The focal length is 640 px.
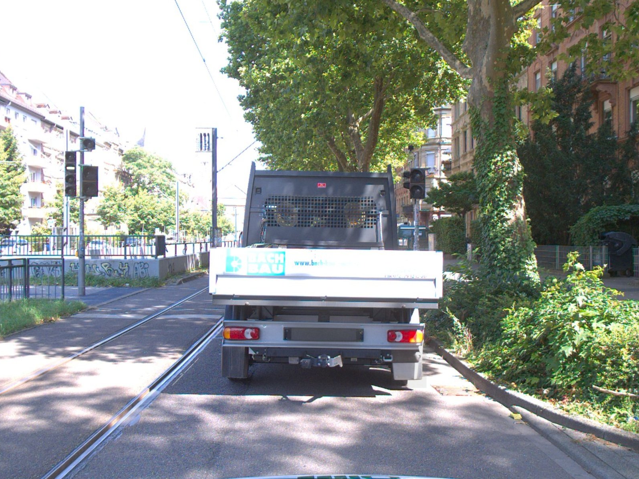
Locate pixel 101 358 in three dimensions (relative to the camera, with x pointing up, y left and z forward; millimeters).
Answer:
(-1416, 2726, 8046)

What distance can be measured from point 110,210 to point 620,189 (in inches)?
2397

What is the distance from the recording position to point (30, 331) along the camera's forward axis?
10.3 meters

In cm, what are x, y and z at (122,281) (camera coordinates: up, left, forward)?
(-120, 586, 1918)

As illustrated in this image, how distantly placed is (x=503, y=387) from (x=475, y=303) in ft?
11.3

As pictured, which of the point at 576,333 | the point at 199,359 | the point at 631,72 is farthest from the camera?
the point at 631,72

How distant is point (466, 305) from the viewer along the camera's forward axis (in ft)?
32.4

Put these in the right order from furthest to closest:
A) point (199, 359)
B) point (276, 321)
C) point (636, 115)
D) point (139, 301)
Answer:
point (636, 115) > point (139, 301) > point (199, 359) > point (276, 321)

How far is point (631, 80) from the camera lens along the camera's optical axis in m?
12.1

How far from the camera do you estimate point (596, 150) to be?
25432 millimetres

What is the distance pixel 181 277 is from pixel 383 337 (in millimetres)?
16251

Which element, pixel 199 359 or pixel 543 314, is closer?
pixel 543 314

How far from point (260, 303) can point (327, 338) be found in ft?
2.61

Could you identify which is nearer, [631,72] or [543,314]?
[543,314]

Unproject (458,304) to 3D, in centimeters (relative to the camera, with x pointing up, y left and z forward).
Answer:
(-98, -218, 1014)

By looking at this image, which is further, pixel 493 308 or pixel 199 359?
pixel 493 308

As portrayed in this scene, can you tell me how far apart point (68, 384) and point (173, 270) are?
625 inches

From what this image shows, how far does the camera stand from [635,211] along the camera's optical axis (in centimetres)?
2184

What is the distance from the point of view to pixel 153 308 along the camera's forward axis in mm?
13666

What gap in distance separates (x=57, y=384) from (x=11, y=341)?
323cm

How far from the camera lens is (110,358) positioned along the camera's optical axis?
8127mm

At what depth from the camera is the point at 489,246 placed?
1081 centimetres

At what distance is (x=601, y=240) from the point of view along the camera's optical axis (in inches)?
851
